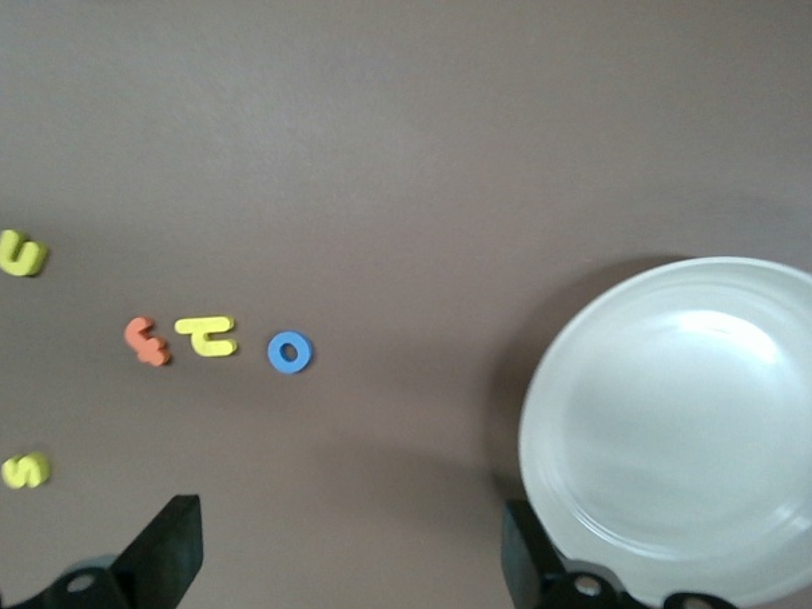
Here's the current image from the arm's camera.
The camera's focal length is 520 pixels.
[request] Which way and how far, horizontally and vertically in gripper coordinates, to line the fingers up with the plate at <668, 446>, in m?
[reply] right 0.173 m / down 0.028 m
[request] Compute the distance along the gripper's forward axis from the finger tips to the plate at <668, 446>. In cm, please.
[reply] 13.0 cm
